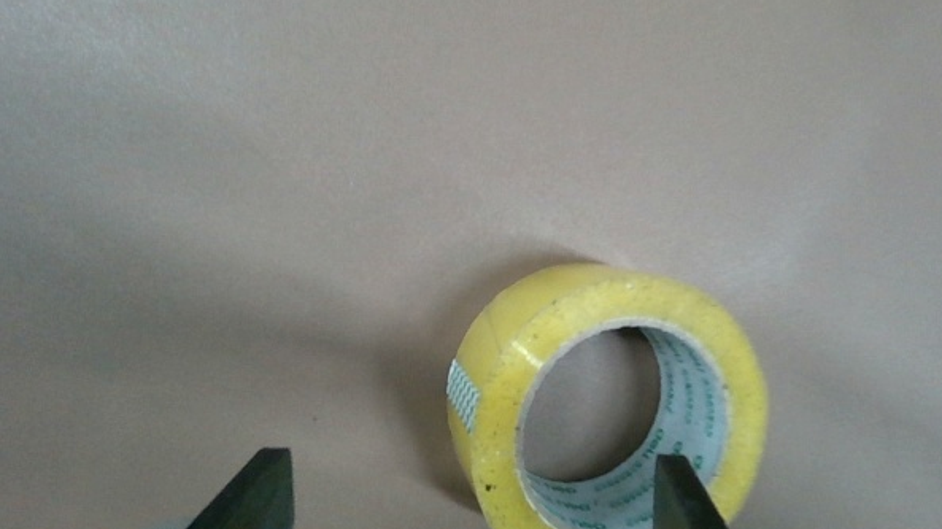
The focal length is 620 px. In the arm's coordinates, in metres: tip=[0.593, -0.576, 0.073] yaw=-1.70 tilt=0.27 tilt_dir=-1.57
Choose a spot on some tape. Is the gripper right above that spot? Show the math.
Tape: at (525, 391)
Where the gripper would land: (434, 406)
Offset right in the picture: about 0.022 m
Offset up in the picture: about 0.017 m
Picture right, in the arm's axes = (cos(yaw), sin(yaw)) = (cos(-1.70), sin(-1.70)) = (-0.129, -0.992)
Picture up, in the arm's axes = (-sin(yaw), cos(yaw)) = (0.992, -0.129)
Move = offset right * picture right + offset up * picture up = 0.022 * (-0.129, -0.992) + 0.017 * (0.992, -0.129) = (0.014, -0.024) m
New position = tip + move = (0.593, -0.576) + (0.014, -0.024) = (0.607, -0.600) m
Length of the move = sqrt(0.014^2 + (-0.024)^2) = 0.028 m
Lined up (within 0.02 m)? 0.028 >= 0.02, so no
